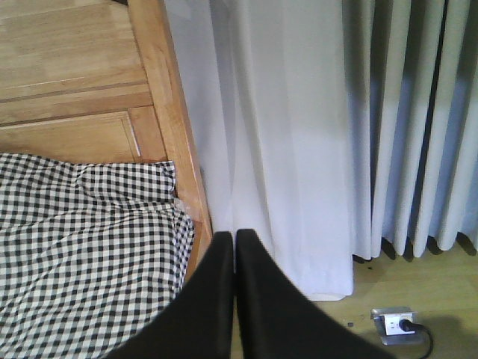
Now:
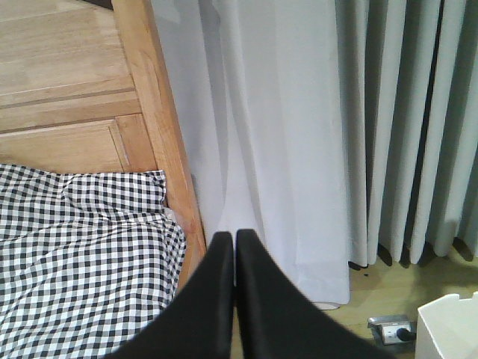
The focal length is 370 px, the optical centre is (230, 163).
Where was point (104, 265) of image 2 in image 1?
[117, 250]
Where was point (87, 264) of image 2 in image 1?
[100, 248]
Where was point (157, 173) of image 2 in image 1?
[167, 164]
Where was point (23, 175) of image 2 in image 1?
[39, 164]
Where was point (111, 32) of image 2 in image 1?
[125, 26]
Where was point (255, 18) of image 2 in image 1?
[263, 14]
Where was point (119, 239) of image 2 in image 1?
[131, 226]
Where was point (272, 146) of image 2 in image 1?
[279, 140]
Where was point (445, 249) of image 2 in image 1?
[449, 243]
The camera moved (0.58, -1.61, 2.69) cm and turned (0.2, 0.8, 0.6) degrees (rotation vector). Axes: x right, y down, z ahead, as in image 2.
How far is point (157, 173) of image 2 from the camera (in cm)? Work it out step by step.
Match in image 1: (167, 164)
Lens distortion: small
With the camera's turn undone = (167, 164) rotated by (-0.2, -0.8, -0.6) degrees = (162, 166)
Shift in y = 166 - 173 = -7 px, too small to triangulate
Estimated depth: about 89.7 cm
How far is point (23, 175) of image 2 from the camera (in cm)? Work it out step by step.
Match in image 1: (39, 164)
Lens distortion: small
With the camera's turn undone = (39, 164) rotated by (-0.2, -0.8, -0.6) degrees = (32, 167)
Shift in x = 32 - 23 = 9 px, too small to triangulate
Estimated depth: about 85.9 cm
